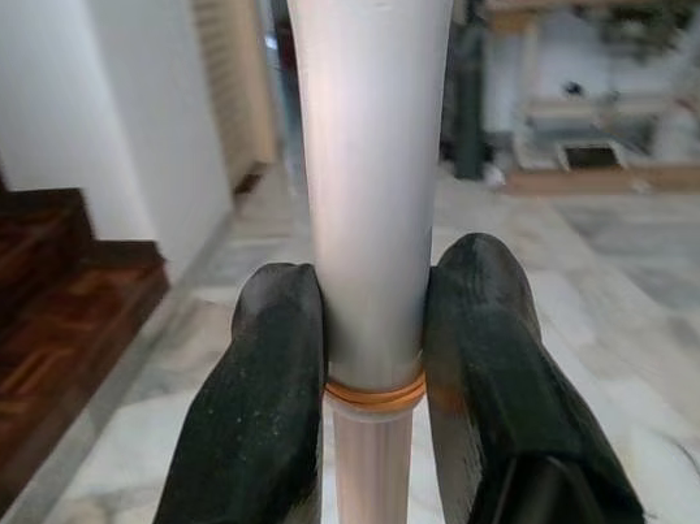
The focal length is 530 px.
The point at (415, 94) lies at roughly 0.07m from the camera.
The point at (417, 203) is at a depth of 0.08m.
The point at (362, 291) has a depth from the camera of 0.09m.
From where the picture was taken, the point at (390, 471) is about 0.12m away.
The depth of the point at (368, 519) is 0.13m.
In the real scene, the point at (368, 519) and the point at (336, 194) are separated by 0.08m, point to point.
